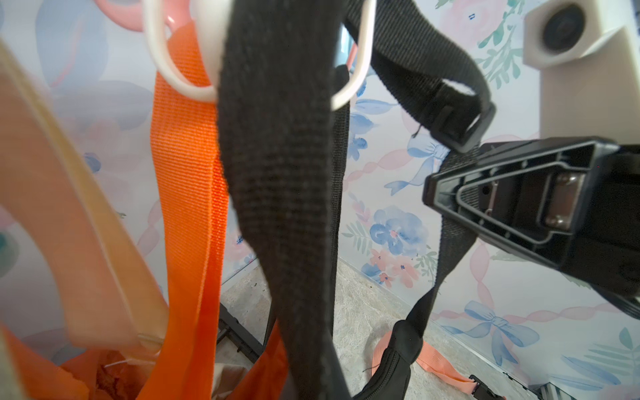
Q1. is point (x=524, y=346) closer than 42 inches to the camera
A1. yes

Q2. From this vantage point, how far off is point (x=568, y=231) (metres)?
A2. approximately 0.122 metres

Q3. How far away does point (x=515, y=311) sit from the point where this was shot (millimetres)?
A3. approximately 516 millimetres

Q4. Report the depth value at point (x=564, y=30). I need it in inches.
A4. approximately 4.8 inches

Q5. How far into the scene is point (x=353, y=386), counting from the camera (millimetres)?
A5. approximately 435 millimetres

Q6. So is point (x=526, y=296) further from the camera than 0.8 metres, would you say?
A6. no

